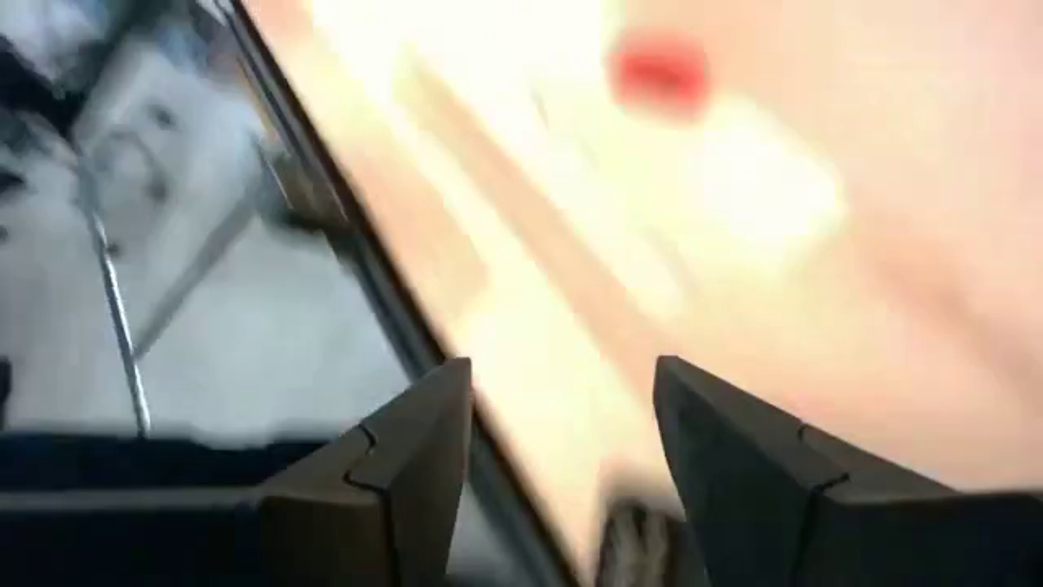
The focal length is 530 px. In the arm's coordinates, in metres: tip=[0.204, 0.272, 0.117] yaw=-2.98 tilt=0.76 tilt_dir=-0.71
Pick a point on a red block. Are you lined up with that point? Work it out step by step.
Red block: pixel (660, 70)
Where the gripper would land if it went straight down: (710, 387)
Error right in the picture: about -0.014 m
Error up in the picture: about 0.147 m
Picture right, in the arm's axes = (cos(yaw), sin(yaw)) = (cos(-2.98), sin(-2.98)) = (-0.987, -0.161)
Picture up, in the arm's axes = (-sin(yaw), cos(yaw)) = (0.161, -0.987)
Move = error right * picture right + error up * picture up = -0.014 * (-0.987, -0.161) + 0.147 * (0.161, -0.987) = (0.037, -0.143) m
Goal = tip + move = (0.204, 0.272) + (0.037, -0.143) = (0.241, 0.129) m
Length of the move = sqrt(0.037^2 + (-0.143)^2) = 0.148 m
Lined up (within 0.02 m)? 0.148 >= 0.02, so no
